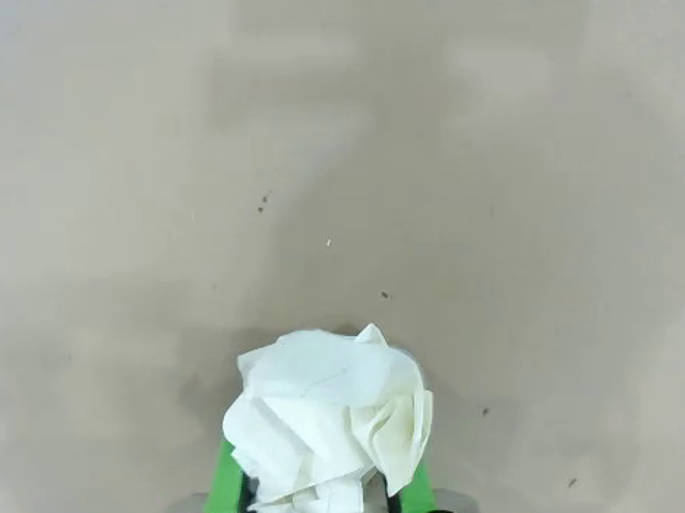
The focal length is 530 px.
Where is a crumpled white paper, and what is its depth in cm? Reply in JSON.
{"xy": [330, 414], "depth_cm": 12.0}
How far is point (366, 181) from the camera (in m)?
0.118
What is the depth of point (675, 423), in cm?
14.7
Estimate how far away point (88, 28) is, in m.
0.100
